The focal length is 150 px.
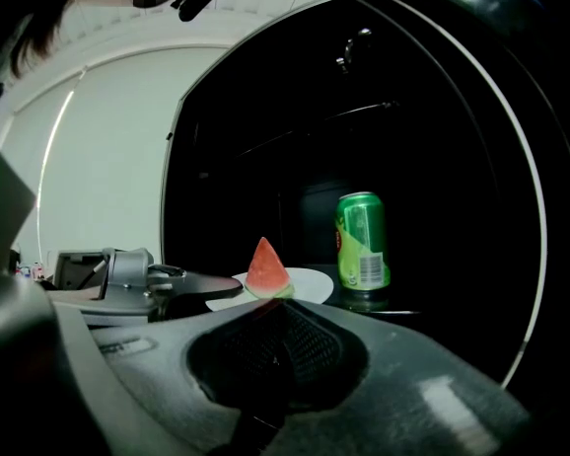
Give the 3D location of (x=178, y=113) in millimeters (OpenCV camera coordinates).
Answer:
(-198, -211, 196)

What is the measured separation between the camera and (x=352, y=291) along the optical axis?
155 mm

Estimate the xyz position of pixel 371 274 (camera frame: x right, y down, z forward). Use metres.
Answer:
(0.092, 0.050, 0.144)

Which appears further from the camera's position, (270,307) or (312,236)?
(312,236)

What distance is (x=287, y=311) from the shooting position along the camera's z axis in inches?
3.95

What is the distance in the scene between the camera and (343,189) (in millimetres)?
350

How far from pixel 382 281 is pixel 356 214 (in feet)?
0.26

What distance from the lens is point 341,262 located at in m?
0.17

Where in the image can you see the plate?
(310, 285)

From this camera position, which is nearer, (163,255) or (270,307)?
(270,307)

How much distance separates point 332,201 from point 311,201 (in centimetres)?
5.9

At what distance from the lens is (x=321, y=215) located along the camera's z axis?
0.38m

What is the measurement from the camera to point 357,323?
0.224 feet

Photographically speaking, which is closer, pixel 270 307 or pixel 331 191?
pixel 270 307

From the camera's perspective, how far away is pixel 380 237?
0.479ft

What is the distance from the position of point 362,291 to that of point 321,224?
0.24 metres

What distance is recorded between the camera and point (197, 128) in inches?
8.73

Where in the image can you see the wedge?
(265,267)

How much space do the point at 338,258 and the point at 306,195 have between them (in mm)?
259
